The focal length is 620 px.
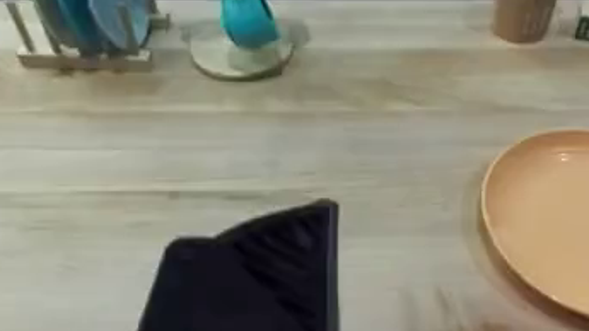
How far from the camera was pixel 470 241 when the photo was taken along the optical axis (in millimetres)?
470

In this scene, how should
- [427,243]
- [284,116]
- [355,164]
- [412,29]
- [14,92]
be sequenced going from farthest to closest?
[412,29] → [14,92] → [284,116] → [355,164] → [427,243]

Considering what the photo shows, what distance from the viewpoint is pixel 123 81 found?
61.0 cm

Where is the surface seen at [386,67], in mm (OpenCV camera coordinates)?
(91, -97, 607)

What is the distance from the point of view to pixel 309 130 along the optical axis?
555mm

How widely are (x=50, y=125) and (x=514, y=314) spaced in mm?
425

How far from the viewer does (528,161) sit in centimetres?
50.7

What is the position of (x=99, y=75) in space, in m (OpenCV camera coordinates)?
(-0.188, -0.087, 0.617)

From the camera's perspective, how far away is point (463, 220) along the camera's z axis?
1.581 ft

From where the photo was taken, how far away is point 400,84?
0.591 metres

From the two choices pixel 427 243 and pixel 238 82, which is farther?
pixel 238 82

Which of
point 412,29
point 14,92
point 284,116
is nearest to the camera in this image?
point 284,116

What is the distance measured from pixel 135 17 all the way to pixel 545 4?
1.331 feet

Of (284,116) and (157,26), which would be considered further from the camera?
(157,26)

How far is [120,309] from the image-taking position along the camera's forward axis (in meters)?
0.449

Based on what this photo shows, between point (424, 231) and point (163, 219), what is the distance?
0.673 feet

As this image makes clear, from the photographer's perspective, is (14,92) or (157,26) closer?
(14,92)

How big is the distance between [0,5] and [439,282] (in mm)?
563

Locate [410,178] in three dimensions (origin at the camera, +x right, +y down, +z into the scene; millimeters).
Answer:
(97, 11, 513)

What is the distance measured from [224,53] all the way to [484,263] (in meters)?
0.324

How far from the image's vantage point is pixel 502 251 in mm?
435

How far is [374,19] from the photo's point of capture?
0.662 m

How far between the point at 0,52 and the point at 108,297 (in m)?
0.327
